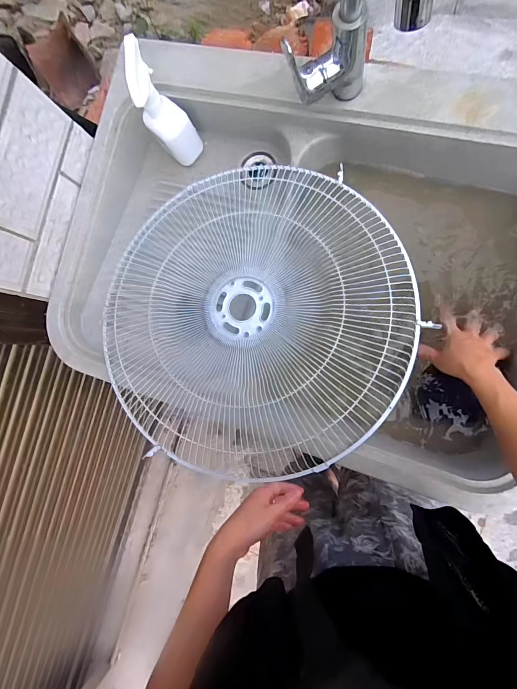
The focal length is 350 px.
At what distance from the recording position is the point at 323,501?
692 mm

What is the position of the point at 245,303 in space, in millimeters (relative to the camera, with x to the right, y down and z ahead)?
(-21, -66, 566)

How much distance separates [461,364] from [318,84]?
41.2 centimetres

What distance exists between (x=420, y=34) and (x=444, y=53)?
103mm

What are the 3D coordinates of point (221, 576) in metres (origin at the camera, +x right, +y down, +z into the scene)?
(-0.042, 0.266, 0.398)

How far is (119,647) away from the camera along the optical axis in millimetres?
1250

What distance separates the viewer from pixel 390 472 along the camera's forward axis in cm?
47.8

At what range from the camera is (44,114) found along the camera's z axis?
1.620ft

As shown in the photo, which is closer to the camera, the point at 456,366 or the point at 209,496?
the point at 456,366

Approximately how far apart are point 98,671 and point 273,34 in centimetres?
197.5

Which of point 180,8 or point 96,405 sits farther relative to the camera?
point 180,8

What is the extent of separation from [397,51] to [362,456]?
4.631ft

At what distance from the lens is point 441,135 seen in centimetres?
47.7

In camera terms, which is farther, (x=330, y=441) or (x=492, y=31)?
(x=492, y=31)

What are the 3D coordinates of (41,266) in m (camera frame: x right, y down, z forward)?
(-0.351, -0.126, 0.563)

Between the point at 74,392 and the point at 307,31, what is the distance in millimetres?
912

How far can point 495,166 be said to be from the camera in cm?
51.9

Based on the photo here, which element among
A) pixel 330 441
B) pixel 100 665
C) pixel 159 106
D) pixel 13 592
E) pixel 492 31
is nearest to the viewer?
pixel 330 441

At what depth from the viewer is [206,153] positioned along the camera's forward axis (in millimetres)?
642

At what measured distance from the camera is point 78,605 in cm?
115.4

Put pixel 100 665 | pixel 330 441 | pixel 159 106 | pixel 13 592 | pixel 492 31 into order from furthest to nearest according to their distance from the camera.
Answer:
pixel 100 665, pixel 492 31, pixel 13 592, pixel 159 106, pixel 330 441

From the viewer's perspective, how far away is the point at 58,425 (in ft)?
2.702

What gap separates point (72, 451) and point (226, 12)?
158.2 cm
